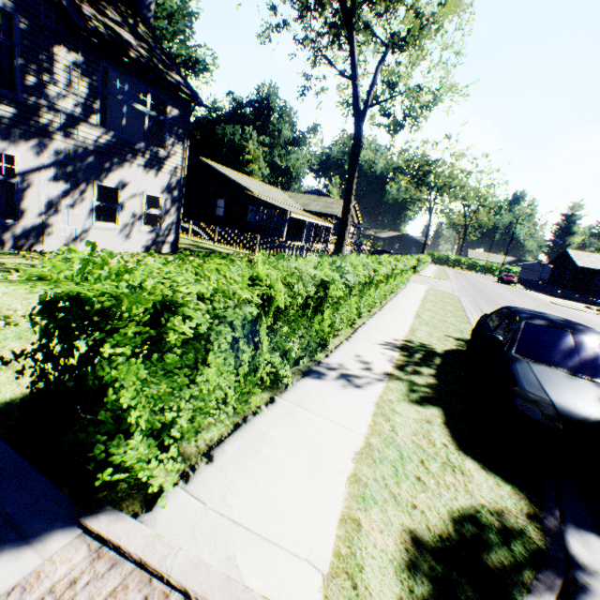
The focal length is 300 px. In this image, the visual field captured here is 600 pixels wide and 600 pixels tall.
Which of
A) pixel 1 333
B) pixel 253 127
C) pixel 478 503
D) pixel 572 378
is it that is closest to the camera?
pixel 478 503

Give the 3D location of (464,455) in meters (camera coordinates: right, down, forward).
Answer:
(1.96, 1.85, 3.58)

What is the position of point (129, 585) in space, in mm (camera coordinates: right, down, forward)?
(-1045, 1754, 1843)

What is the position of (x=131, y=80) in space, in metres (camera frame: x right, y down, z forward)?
(-6.13, -8.01, 10.93)

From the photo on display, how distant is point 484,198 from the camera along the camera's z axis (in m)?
74.4

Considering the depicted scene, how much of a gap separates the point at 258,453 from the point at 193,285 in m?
1.86

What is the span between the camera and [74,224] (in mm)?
10523

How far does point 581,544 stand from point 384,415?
207cm

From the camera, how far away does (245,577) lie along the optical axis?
6.36 feet

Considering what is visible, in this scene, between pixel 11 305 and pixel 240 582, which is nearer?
pixel 240 582

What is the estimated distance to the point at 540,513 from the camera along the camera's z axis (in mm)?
2928

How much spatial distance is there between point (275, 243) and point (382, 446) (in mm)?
17424

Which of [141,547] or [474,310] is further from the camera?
[474,310]

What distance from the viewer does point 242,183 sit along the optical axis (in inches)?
1047

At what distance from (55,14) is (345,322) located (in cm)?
1202

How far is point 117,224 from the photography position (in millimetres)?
11898

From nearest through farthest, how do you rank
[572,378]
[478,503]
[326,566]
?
[326,566]
[478,503]
[572,378]

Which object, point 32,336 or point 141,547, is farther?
point 32,336

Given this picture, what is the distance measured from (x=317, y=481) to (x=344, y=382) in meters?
2.10

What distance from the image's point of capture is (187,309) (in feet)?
7.00

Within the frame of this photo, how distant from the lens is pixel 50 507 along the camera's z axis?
220 centimetres

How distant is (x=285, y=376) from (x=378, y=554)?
2.61m

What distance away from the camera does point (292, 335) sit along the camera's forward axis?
4.16 metres
